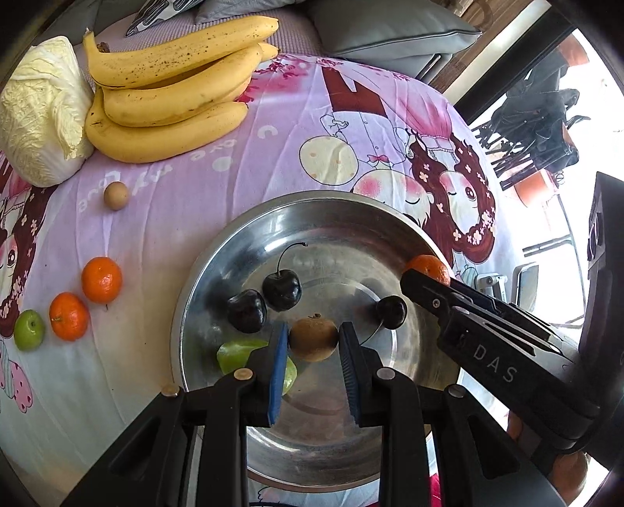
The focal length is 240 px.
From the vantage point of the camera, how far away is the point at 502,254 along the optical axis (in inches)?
10.03

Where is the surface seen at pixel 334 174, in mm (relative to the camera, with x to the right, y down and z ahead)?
(22, -86, 207)

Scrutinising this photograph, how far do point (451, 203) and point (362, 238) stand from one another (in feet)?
0.454

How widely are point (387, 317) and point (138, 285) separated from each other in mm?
200

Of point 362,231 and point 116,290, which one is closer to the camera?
point 116,290

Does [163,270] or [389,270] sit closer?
[163,270]

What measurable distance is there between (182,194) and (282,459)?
0.747ft

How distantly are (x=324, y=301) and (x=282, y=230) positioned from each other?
6.4 centimetres

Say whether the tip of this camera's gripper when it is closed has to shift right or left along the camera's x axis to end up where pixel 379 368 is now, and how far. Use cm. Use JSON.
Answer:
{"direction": "right", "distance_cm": 2.5}

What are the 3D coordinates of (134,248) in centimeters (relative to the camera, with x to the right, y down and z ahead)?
(-14.4, -1.6, 15.6)

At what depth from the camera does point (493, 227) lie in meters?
0.258

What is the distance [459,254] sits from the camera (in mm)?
229

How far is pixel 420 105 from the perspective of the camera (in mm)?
285

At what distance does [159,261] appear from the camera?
6.27 inches

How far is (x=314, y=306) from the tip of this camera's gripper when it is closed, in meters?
0.054

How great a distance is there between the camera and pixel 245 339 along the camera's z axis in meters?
0.164

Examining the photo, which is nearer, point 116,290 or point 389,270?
point 116,290

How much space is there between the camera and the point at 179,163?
0.181 m

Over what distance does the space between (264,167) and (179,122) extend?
95mm

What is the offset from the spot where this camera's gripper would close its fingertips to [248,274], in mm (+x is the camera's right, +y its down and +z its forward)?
(-46, -30, 43)

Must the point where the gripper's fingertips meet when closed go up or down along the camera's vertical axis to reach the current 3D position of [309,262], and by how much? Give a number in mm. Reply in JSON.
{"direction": "up", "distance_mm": 39}

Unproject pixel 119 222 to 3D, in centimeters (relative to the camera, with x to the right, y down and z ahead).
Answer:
(-16.5, -4.0, 15.6)

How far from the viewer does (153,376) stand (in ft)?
0.457

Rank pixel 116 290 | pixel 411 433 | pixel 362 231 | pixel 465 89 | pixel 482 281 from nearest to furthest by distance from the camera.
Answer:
pixel 411 433 < pixel 116 290 < pixel 362 231 < pixel 482 281 < pixel 465 89

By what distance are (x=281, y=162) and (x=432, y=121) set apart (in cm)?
26.0

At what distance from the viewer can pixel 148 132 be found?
15.2cm

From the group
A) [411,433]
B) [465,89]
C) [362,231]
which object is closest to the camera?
[411,433]
